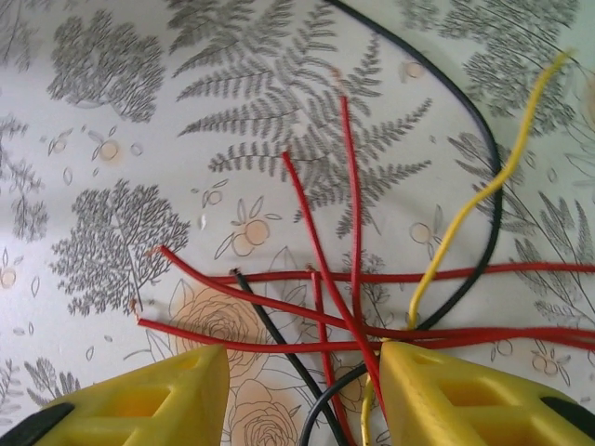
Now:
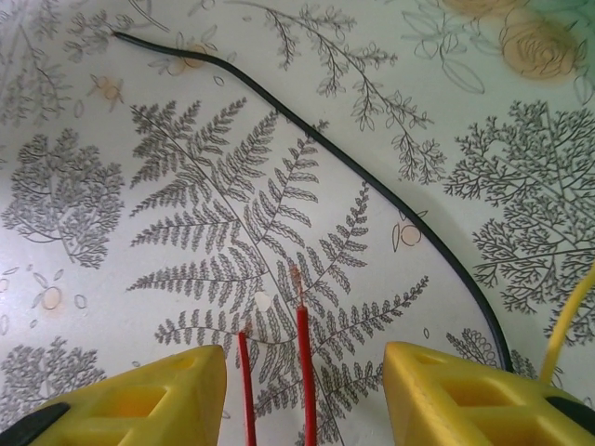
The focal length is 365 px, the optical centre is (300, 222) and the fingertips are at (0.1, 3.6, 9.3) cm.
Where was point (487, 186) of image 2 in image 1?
[471, 28]
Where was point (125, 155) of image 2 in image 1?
[160, 29]
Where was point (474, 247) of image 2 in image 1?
[465, 74]
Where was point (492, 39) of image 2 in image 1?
out of view
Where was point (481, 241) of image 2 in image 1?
[470, 69]
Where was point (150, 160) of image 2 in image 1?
[183, 30]
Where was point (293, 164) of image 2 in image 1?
[313, 24]
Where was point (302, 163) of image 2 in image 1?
[320, 22]
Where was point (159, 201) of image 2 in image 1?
[197, 62]
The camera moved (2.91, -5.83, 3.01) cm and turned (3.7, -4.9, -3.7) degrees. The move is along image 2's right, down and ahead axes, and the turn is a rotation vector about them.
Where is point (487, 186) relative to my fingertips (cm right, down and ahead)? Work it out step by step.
Same point in image 1: (471, 28)
Lens distortion: small
Corrected for the turn = (471, 28) rotated by (-3.7, 4.9, 3.7) degrees = (516, 62)
Shift in y = 62 − 186 = -124 px
Pixels from centre = 62 − 222 = -160 px
Depth = (focal length × move down − pixels from centre × move ahead) ÷ shift = (365 × (-5.83) − (-160) × 3.01) ÷ (-124) = (-2127.95 − (-481.6)) ÷ (-124) = -1646.35 ÷ (-124) = 13.3 cm
Right of the camera = (x − centre x) × depth ÷ focal length = (487 − 300) × 13.3 ÷ 365 = 6.8 cm
Down from the camera = (y − centre y) × depth ÷ focal length = (186 − 222) × 13.3 ÷ 365 = -1.3 cm
From the fingertips = (right, down, depth) − fingertips = (6.8, -1.3, 13.3) − (0.1, 3.6, 9.3) = (6.7, -4.9, 4.0) cm
Would the fingertips close on that exact spot? no
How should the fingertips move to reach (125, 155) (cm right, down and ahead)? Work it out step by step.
Same point in image 1: (160, 29)
Lens distortion: small
Corrected for the turn = (160, 29) rotated by (-3.7, 4.9, 3.7) degrees = (210, 56)
Shift in y = 56 − 155 = -99 px
Pixels from centre = 56 − 222 = -166 px
Depth = (focal length × move down − pixels from centre × move ahead) ÷ shift = (365 × (-5.83) − (-166) × 3.01) ÷ (-99) = (-2127.95 − (-499.66)) ÷ (-99) = -1628.29 ÷ (-99) = 16.4 cm
Right of the camera = (x − centre x) × depth ÷ focal length = (125 − 300) × 16.4 ÷ 365 = -7.9 cm
Down from the camera = (y − centre y) × depth ÷ focal length = (155 − 222) × 16.4 ÷ 365 = -3.0 cm
From the fingertips = (right, down, depth) − fingertips = (-7.9, -3.0, 16.4) − (0.1, 3.6, 9.3) = (-8.0, -6.6, 7.1) cm
Would the fingertips close on that exact spot? no
